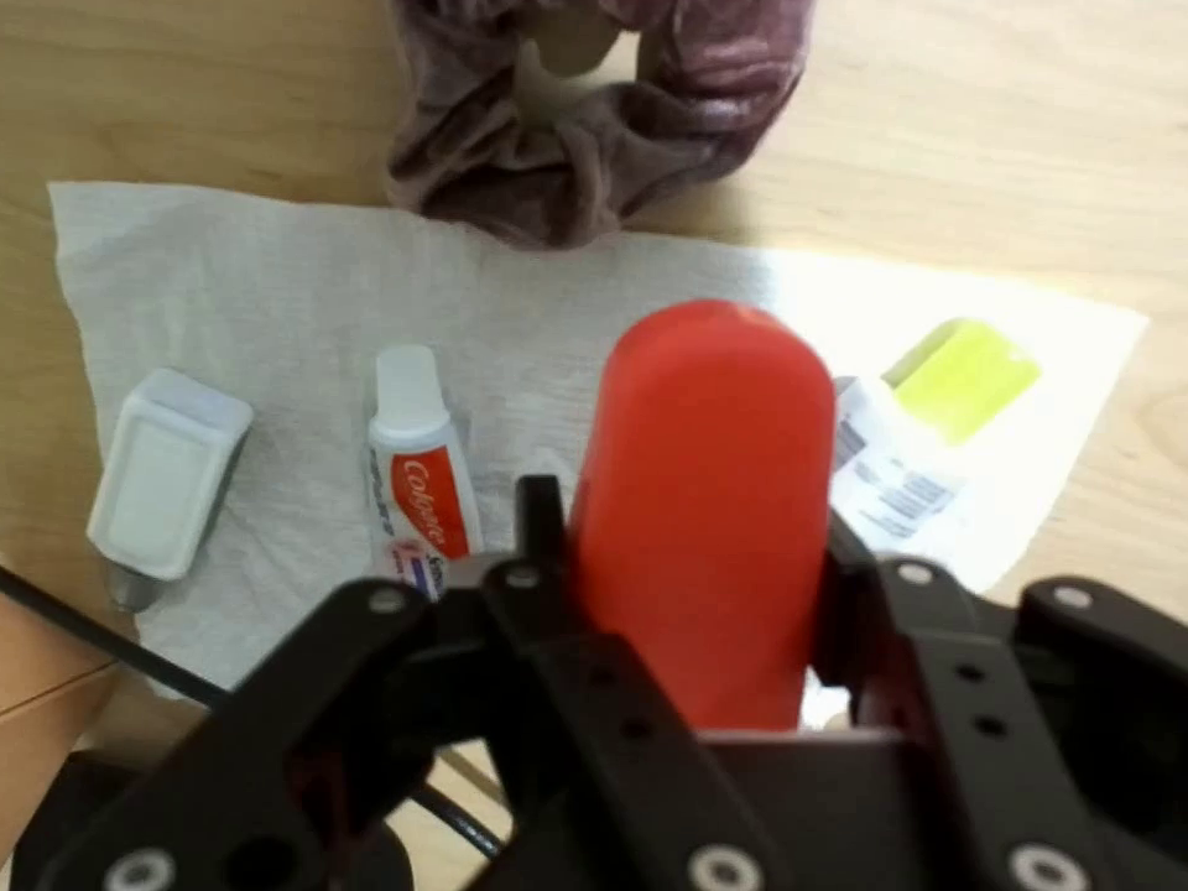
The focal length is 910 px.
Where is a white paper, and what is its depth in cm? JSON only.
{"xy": [244, 288], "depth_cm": 24.8}
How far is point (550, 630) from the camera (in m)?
0.113
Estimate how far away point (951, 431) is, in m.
0.232
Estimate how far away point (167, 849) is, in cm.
8.0
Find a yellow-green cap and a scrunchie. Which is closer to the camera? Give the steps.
Yellow-green cap: pixel (964, 373), depth ≈ 23.2 cm
Scrunchie: pixel (546, 183), depth ≈ 20.9 cm
Depths: 20.9 < 23.2
Answer: scrunchie
